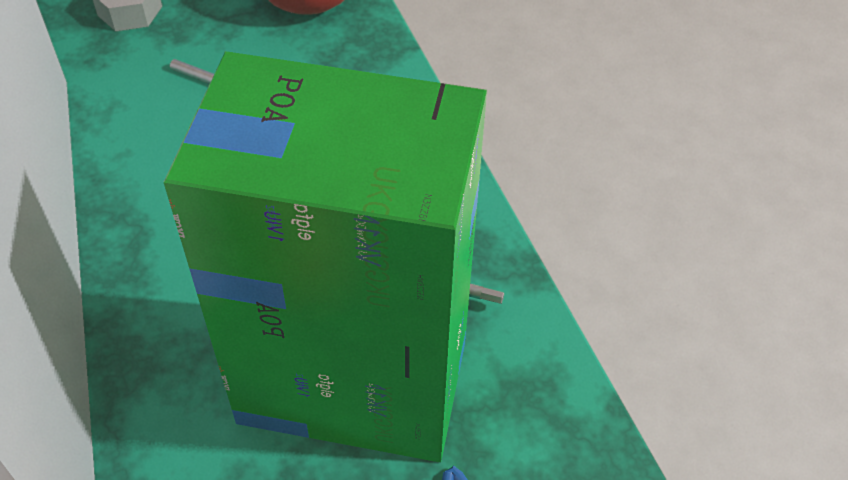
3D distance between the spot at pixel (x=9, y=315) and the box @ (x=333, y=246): 11 centimeters
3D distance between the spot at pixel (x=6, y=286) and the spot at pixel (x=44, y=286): 6 centimeters
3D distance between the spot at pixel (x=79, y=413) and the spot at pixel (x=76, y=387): 1 centimeter
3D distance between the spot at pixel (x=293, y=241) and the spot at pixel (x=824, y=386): 136 centimeters
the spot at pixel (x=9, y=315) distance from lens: 32 centimeters
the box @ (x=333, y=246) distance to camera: 30 centimeters
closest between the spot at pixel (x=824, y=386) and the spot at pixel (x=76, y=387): The spot at pixel (x=76, y=387)
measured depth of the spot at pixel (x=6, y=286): 33 centimeters
